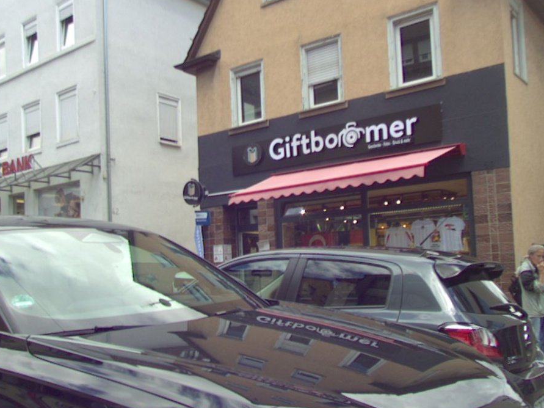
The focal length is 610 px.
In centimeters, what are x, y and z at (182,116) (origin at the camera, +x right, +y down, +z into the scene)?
(-317, -291, 2098)

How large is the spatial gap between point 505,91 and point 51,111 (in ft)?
45.1

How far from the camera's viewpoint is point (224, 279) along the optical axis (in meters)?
3.24

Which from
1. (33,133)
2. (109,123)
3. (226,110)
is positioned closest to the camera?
(226,110)

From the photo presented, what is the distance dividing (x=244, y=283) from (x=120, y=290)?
3.35 ft

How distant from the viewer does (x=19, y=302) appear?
13.7 feet

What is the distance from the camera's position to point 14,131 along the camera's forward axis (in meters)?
20.3

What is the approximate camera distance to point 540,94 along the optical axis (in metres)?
13.8

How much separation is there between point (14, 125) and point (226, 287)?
764 inches

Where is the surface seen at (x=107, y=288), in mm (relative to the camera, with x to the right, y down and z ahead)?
(-1058, 524, 3764)

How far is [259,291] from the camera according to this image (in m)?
3.22

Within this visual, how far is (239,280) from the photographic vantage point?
3.25 meters

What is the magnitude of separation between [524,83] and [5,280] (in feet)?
36.8

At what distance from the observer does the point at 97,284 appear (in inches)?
151

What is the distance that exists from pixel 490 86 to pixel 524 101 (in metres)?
1.19

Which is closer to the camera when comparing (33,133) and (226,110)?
(226,110)

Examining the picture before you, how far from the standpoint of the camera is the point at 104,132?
17920 mm

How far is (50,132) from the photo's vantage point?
756 inches

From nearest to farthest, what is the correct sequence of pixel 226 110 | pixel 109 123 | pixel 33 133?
1. pixel 226 110
2. pixel 109 123
3. pixel 33 133

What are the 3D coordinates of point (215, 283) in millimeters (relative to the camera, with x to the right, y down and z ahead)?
(-318, 417, 3274)

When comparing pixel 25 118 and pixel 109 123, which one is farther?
pixel 25 118

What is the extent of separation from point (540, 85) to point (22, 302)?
498 inches
